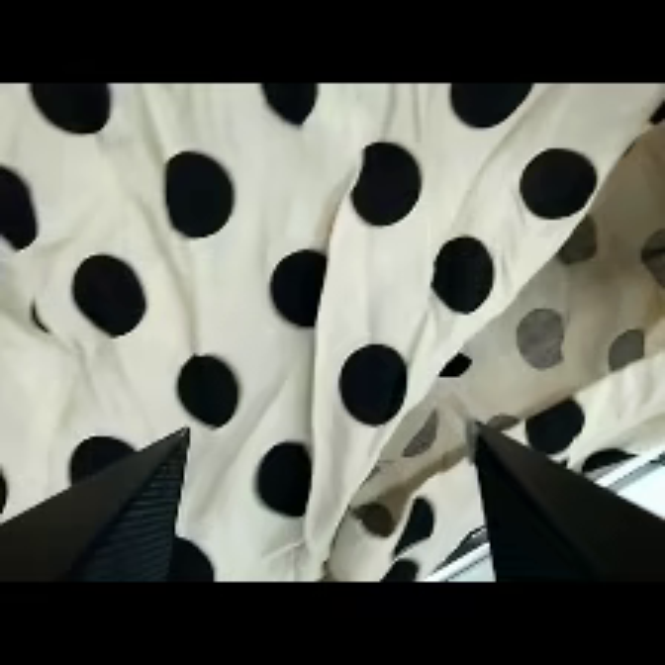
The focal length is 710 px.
> Camera distance of the surface at (339, 319)?
a) 520 millimeters
b) 269 millimeters
b)
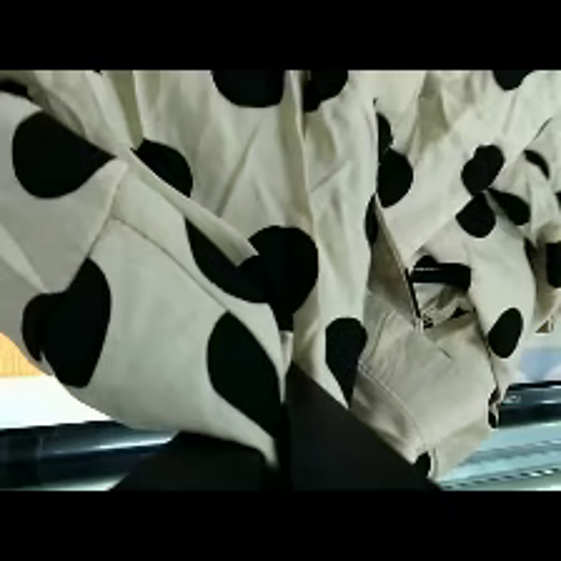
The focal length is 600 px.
> Camera distance of the surface at (489, 462)?
a) 1843 millimeters
b) 851 millimeters
c) 393 millimeters
d) 3991 millimeters
c)
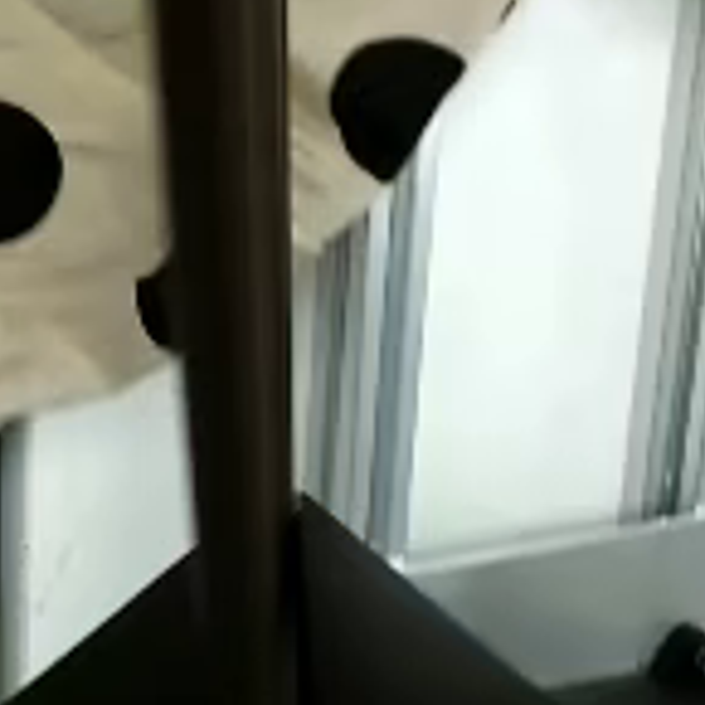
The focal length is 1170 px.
> Camera distance of the surface at (162, 323)?
a) 124 millimeters
b) 262 millimeters
c) 58 millimeters
d) 28 millimeters
b)
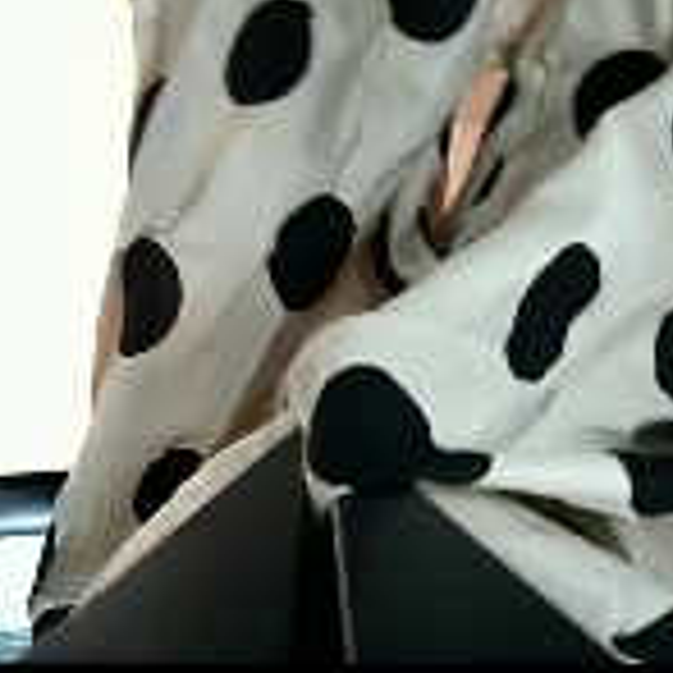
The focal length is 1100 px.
> Camera distance of the surface at (66, 103)?
a) 408 millimeters
b) 247 millimeters
b)
